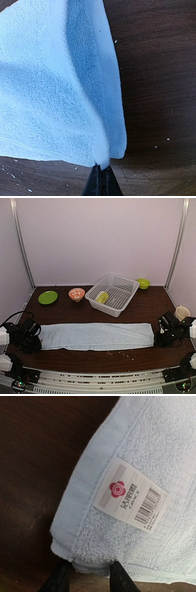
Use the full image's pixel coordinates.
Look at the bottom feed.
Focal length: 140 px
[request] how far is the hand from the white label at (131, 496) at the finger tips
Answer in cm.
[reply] About 5.8 centimeters
